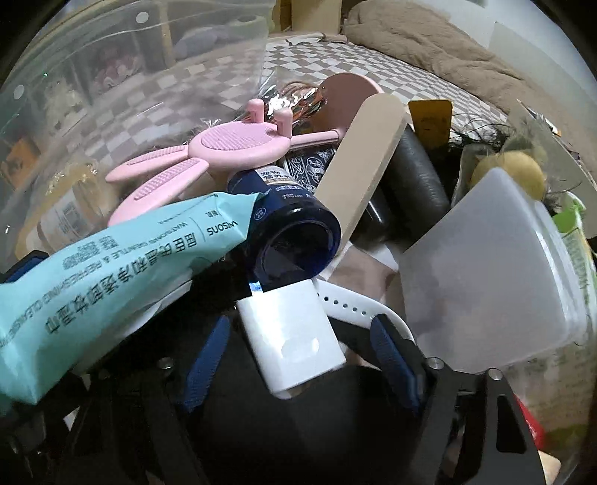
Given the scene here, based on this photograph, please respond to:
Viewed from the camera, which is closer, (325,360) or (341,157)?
(325,360)

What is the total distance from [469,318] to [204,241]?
0.367 ft

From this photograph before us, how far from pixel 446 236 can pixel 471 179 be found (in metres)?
0.047

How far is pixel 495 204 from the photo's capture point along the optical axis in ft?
0.226

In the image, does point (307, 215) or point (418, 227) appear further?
point (418, 227)

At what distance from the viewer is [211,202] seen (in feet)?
0.277

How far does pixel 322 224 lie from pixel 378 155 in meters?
0.068

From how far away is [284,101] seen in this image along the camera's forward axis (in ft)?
0.564

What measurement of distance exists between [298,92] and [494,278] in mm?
214

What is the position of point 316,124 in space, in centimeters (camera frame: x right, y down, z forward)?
(1.5, -12.7, 19.5)

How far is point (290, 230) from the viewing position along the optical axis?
0.351ft

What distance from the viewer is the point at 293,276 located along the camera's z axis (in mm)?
122

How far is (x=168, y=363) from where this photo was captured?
0.069 meters

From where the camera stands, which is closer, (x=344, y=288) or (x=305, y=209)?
(x=305, y=209)

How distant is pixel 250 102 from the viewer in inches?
5.75

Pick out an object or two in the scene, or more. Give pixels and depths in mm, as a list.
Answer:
- navy bottle (295, 231): 110 mm
- white adapter (295, 336): 107 mm

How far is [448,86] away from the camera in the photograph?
45.6cm

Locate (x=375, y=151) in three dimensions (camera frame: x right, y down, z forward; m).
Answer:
(0.049, -0.069, 0.134)
